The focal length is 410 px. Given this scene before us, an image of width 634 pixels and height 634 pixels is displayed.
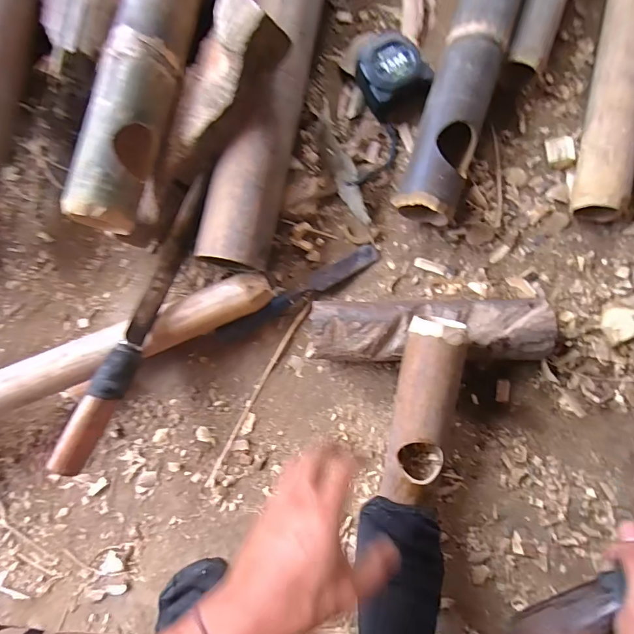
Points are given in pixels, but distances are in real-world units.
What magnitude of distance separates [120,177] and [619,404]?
24.34 inches

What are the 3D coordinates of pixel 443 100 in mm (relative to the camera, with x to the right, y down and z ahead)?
(142, -242, 455)

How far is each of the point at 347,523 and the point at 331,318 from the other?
0.822 feet

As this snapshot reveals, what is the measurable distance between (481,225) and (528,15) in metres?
0.25

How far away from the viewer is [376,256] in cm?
52.6

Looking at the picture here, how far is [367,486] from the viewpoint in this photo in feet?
1.64

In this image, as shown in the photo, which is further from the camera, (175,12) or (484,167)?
(484,167)

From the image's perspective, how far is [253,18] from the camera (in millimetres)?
378

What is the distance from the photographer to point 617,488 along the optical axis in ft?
1.61

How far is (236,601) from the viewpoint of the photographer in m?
0.26

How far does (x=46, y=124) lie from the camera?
0.55 metres

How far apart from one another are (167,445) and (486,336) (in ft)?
1.35

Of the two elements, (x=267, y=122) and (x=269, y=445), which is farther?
(x=269, y=445)

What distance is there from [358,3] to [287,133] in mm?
244

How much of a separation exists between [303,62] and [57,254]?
405 mm

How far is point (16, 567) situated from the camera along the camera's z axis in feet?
1.69

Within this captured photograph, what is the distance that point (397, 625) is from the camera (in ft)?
1.28

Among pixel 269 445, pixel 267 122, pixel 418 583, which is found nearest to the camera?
pixel 418 583

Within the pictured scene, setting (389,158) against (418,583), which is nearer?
(418,583)

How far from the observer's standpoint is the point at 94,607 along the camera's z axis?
50.8 centimetres

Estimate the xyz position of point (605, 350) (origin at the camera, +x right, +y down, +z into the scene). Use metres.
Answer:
(0.349, 0.041, 0.492)

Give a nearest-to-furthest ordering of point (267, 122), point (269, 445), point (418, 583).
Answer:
point (418, 583), point (267, 122), point (269, 445)

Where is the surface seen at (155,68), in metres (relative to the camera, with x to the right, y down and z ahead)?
(-0.162, -0.249, 0.409)
